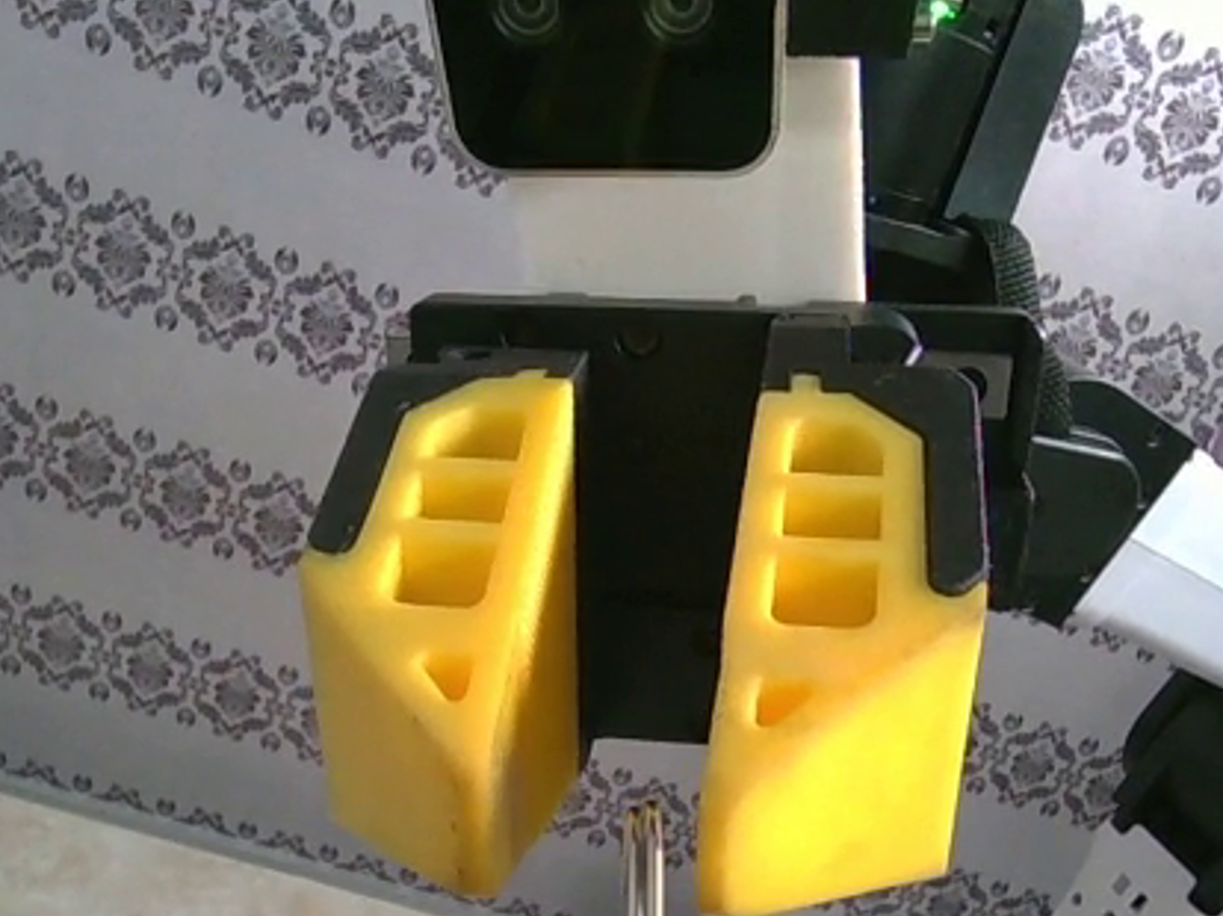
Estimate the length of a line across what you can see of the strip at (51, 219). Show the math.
Physical size ≈ 6.2 cm
Opposite edges: (31, 280), (65, 180)
Size in the image = √((65 − 31)² + (280 − 180)²) = 106 px
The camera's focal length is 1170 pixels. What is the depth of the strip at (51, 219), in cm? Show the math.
Depth = focal length × physical size ÷ size in the image = 1170 × 6.2 ÷ 106 = 68.4 cm
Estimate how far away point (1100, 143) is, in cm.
63.5
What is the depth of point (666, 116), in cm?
14.6
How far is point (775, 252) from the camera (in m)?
0.170
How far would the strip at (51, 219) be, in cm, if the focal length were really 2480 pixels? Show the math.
Depth = focal length × physical size ÷ size in the image = 2480 × 6.2 ÷ 106 = 145.1 cm
